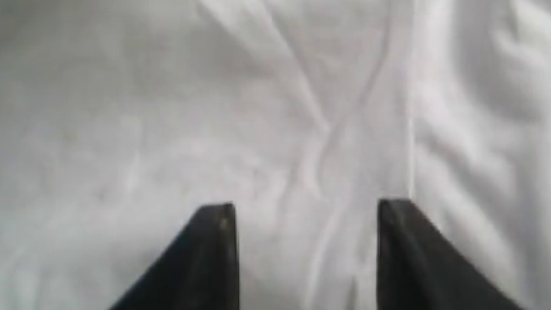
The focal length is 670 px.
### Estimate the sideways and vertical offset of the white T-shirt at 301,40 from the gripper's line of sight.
I'd say 0 mm to the left and 12 mm up.

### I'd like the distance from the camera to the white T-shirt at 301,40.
About 195 mm.

